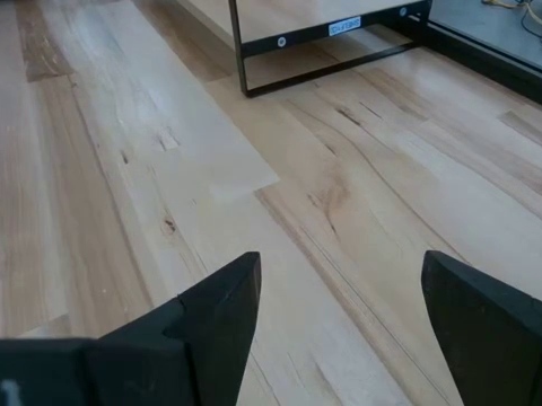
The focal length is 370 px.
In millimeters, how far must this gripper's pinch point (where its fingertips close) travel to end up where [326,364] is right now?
70

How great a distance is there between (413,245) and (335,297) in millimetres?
55

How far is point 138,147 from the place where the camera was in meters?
0.274

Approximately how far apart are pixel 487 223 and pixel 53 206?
0.260 meters

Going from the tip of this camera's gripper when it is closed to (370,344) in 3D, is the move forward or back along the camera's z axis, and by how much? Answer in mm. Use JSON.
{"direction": "forward", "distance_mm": 52}

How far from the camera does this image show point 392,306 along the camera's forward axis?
0.560ft

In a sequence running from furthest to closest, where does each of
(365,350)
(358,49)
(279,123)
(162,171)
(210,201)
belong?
1. (358,49)
2. (279,123)
3. (162,171)
4. (210,201)
5. (365,350)

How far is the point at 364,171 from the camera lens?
23.9 centimetres

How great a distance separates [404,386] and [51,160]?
26.4 cm

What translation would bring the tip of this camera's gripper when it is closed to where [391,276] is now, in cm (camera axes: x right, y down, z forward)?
(4.0, 1.9, 7.5)

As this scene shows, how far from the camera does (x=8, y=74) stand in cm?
36.8

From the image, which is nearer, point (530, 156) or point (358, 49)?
point (530, 156)

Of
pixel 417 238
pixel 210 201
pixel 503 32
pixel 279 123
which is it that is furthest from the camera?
pixel 503 32

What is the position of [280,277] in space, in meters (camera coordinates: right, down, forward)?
(0.005, 0.038, 0.188)

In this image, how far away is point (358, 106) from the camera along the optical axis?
29.5 cm

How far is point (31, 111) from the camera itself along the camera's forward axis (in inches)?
12.58

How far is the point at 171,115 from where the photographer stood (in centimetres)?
30.2

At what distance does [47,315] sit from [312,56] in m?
0.300

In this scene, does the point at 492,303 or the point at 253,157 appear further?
the point at 253,157

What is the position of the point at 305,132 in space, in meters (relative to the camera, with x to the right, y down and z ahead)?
(0.026, -0.053, 0.274)

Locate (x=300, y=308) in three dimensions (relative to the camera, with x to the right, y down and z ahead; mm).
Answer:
(15, 50, 175)

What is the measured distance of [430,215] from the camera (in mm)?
208

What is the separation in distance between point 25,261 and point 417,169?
9.32 inches

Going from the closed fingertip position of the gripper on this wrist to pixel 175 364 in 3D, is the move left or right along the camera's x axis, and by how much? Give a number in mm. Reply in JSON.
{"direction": "left", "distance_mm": 35}

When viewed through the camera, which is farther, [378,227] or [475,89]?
[475,89]

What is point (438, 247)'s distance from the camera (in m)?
0.192

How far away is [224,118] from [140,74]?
0.116 meters
